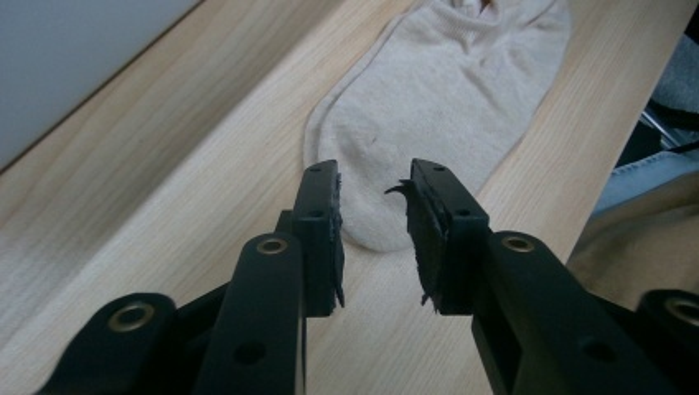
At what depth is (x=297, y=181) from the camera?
0.160m

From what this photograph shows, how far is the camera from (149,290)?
0.453 feet

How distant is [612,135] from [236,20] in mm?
219

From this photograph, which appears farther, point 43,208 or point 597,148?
point 597,148

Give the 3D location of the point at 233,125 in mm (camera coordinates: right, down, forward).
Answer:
(-52, -32, 158)

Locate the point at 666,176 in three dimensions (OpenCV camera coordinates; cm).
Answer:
(26.3, -1.7, 29.4)

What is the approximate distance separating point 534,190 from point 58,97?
216mm

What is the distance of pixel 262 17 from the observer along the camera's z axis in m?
0.171

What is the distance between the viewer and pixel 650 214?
276 millimetres

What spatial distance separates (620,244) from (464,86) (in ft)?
0.533

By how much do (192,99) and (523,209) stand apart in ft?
0.557

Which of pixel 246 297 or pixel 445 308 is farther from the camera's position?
pixel 445 308

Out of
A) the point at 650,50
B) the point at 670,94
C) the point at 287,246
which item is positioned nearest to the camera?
the point at 287,246

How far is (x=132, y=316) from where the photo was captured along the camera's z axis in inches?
2.36

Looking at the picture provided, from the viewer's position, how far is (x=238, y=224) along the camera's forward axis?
0.151 m

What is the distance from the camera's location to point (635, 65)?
0.743 feet

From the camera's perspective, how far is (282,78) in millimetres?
168

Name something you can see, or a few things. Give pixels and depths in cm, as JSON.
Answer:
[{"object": "sock", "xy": [445, 91], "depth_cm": 18.8}]
